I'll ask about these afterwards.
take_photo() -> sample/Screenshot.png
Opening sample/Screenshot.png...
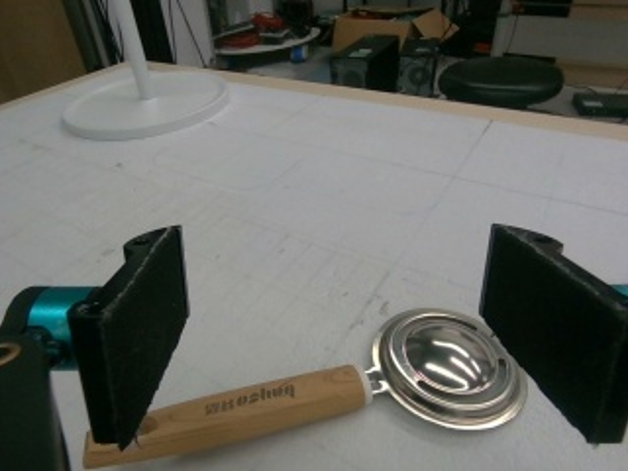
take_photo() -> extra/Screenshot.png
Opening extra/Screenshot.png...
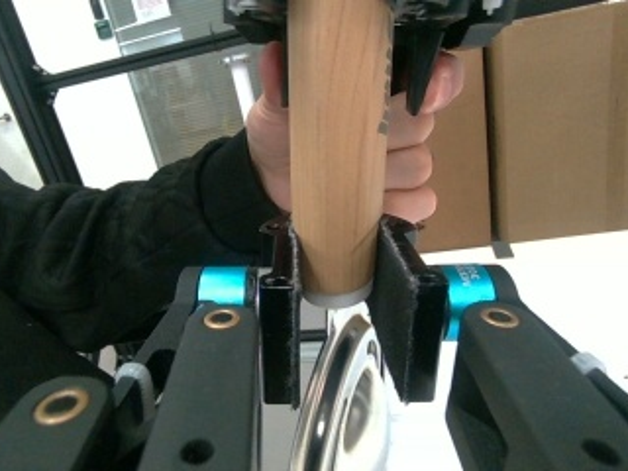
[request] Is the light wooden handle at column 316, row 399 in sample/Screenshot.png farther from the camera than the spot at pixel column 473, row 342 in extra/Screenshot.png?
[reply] Yes.
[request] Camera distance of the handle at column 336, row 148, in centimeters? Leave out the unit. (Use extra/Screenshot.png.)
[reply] 9.1
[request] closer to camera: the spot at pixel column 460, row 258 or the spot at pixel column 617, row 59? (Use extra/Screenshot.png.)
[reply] spot at pixel column 460, row 258
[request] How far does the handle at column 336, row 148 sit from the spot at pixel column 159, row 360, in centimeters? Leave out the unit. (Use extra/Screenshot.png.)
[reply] 5.4
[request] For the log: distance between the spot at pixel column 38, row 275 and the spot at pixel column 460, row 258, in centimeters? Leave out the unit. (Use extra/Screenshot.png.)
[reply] 46.0
